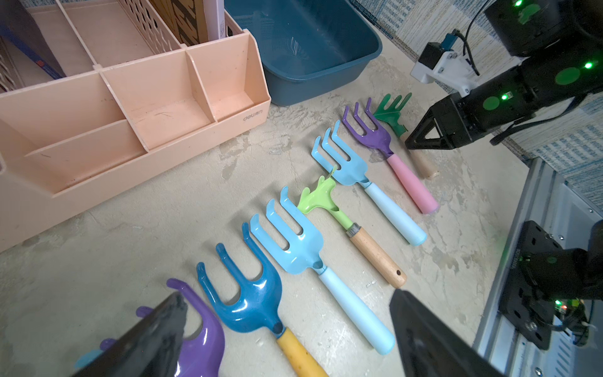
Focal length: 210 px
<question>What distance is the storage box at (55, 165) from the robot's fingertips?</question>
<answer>9.3 inches.</answer>
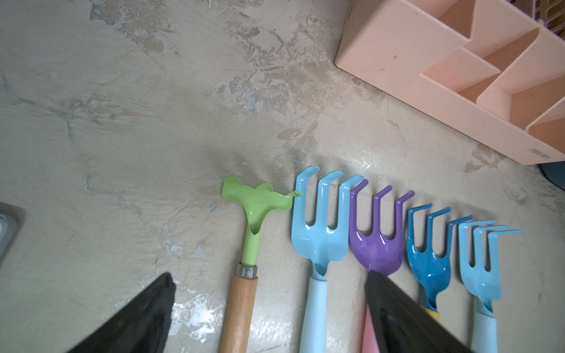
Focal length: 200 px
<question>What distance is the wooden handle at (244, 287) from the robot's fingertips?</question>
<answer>3.5 inches.</answer>
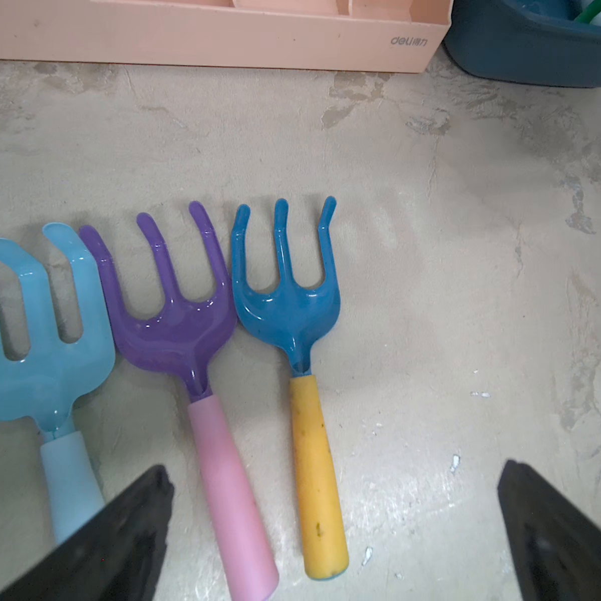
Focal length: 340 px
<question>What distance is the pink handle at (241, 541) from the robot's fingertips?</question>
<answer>4.7 inches.</answer>
